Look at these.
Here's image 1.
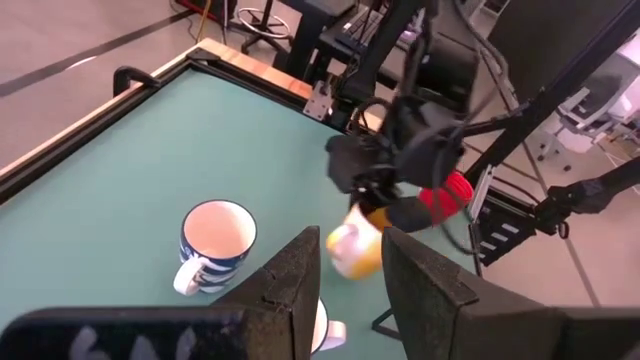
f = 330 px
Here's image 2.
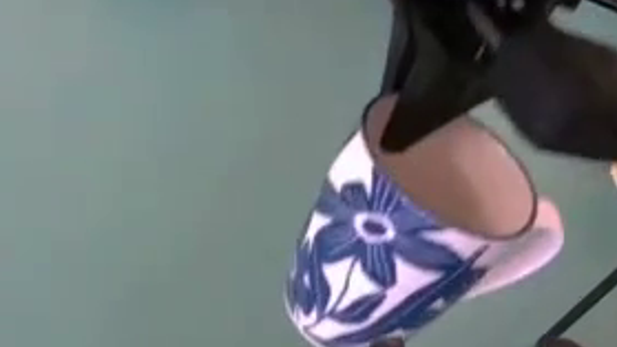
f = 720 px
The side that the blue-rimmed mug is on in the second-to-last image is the left.
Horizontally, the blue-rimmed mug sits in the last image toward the right.
